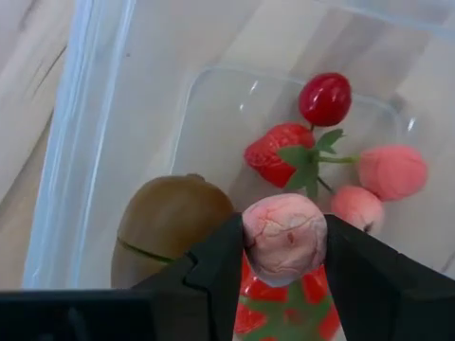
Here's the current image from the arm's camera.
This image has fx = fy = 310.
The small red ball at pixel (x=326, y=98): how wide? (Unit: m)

0.025m.

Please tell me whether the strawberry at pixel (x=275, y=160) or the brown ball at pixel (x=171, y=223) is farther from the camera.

The strawberry.

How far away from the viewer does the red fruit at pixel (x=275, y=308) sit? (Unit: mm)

131mm.

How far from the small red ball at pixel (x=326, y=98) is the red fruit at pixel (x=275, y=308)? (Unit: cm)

9.9cm.

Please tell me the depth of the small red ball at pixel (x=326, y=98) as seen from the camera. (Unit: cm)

14.8cm.

